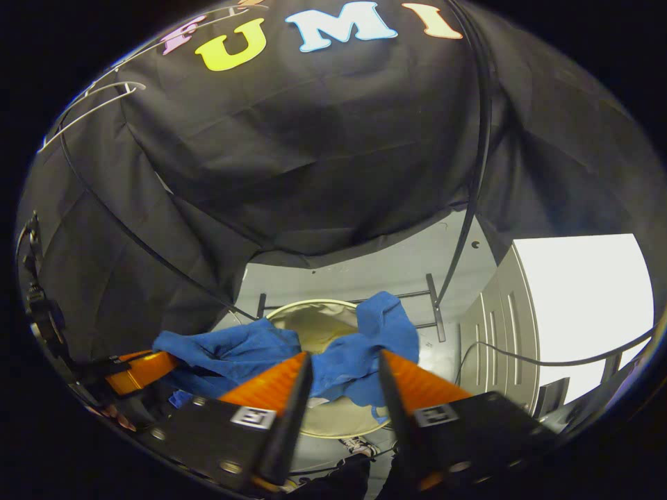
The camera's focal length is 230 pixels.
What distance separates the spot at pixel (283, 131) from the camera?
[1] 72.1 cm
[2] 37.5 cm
[1] 72.1 cm
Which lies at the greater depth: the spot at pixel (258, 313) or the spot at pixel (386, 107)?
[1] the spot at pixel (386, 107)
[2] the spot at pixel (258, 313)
[2] the spot at pixel (258, 313)
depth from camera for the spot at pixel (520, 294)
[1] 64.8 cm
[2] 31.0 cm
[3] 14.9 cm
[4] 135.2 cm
[2] 31.0 cm
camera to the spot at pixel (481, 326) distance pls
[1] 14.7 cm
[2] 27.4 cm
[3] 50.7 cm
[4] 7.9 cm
[3] 50.7 cm
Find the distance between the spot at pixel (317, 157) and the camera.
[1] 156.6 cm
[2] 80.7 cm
[2] 80.7 cm
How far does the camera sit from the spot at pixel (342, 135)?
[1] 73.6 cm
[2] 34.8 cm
[1] 73.6 cm
